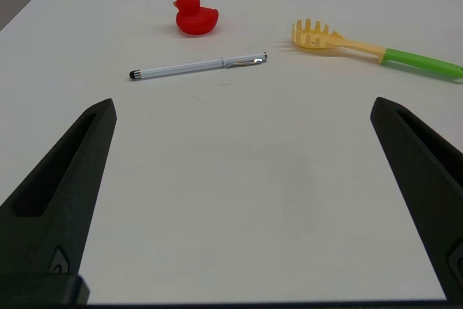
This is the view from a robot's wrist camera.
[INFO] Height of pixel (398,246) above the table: 0mm
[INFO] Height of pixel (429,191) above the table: 116mm
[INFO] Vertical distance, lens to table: 189mm
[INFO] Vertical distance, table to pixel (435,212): 115mm
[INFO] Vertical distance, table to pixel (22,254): 129mm
